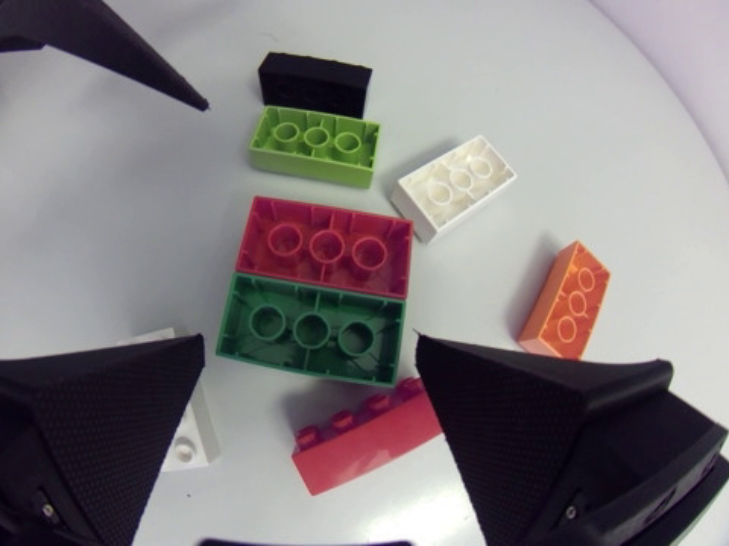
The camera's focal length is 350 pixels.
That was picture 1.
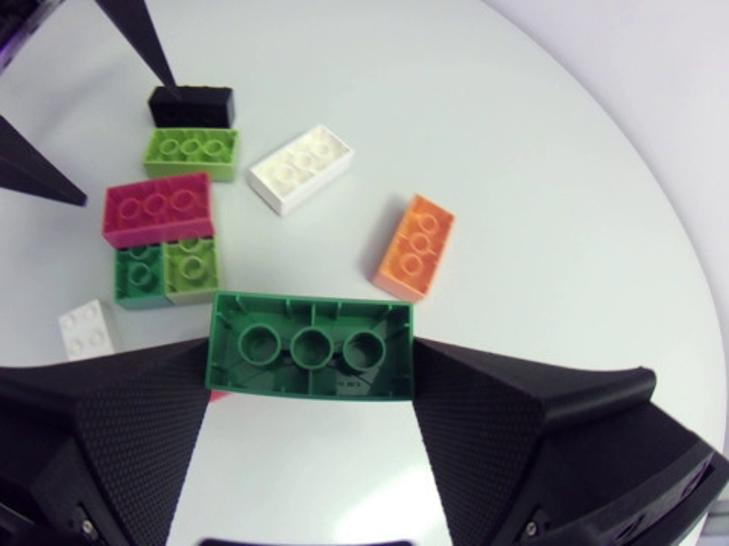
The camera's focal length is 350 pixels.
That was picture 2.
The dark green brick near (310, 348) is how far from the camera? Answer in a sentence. The dark green brick near (310, 348) sits 107mm from the camera.
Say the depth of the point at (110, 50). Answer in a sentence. In camera coordinates, the point at (110, 50) has a depth of 235mm.
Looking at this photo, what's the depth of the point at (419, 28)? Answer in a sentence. In this image, the depth of the point at (419, 28) is roughly 347mm.
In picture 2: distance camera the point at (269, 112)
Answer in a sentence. The point at (269, 112) lies at roughly 244mm from the camera.
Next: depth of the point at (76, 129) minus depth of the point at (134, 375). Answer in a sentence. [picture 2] Along the optical axis, the point at (76, 129) is offset behind the point at (134, 375) by 139mm.
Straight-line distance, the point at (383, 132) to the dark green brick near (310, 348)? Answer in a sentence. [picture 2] The 3D distance between the point at (383, 132) and the dark green brick near (310, 348) comes to 209mm.
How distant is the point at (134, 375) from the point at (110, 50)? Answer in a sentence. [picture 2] The actual distance between the point at (110, 50) and the point at (134, 375) is close to 381mm.
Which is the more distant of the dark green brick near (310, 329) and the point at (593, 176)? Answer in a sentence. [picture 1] When the dark green brick near (310, 329) and the point at (593, 176) are compared by camera distance, the farther is the point at (593, 176).
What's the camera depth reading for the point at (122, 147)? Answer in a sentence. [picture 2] The point at (122, 147) lies at roughly 204mm from the camera.
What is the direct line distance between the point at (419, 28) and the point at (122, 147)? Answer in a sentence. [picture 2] Measured in 3D, the distance from the point at (419, 28) to the point at (122, 147) is 361mm.
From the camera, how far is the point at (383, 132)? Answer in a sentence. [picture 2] The scene depth at the point at (383, 132) is 262mm.
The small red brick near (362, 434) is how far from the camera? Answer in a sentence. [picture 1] The small red brick near (362, 434) lies at roughly 119mm from the camera.
